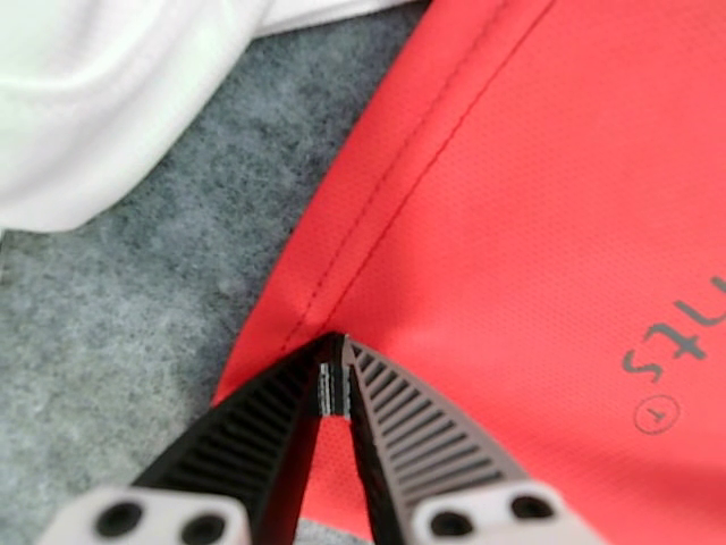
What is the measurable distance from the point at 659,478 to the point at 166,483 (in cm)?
13.1

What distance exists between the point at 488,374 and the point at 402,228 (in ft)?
0.14

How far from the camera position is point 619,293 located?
125mm

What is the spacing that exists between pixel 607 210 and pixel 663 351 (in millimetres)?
40

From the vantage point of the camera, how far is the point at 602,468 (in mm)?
141

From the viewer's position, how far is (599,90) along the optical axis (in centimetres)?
12.0

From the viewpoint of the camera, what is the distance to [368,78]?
0.12 metres

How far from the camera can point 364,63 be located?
0.405 ft

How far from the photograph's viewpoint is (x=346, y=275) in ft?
0.41

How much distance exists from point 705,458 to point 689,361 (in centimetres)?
3.1

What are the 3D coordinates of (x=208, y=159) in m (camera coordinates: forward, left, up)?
(0.129, 0.037, 0.027)

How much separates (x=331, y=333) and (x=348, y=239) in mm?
24

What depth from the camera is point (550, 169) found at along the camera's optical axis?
12.7 cm

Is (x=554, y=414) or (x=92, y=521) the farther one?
(x=554, y=414)

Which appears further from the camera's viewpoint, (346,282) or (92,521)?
(346,282)

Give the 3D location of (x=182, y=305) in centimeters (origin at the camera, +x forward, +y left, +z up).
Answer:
(13.9, 4.6, -1.0)

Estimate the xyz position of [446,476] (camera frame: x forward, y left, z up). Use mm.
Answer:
(80, -14, -32)

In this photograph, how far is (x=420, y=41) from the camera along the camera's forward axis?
4.71 inches

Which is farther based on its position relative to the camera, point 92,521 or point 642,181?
point 642,181

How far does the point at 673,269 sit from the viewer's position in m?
0.12

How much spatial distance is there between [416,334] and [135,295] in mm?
75
